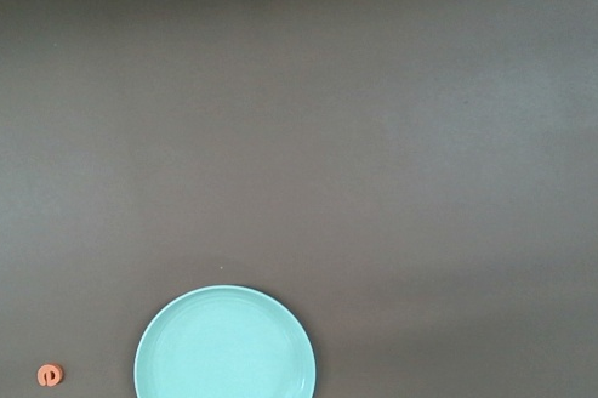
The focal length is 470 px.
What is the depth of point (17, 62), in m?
0.500
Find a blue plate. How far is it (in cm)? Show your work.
Location: (226, 368)
Edges: (135, 373), (314, 373)
Apparent span = 314 - 135 = 179 px
Physical span: about 19.7 cm
Distance = focal length * physical span / apparent span = 470 * 19.7 / 179 = 51.7 cm
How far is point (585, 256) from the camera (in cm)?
52.9
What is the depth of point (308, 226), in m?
0.522
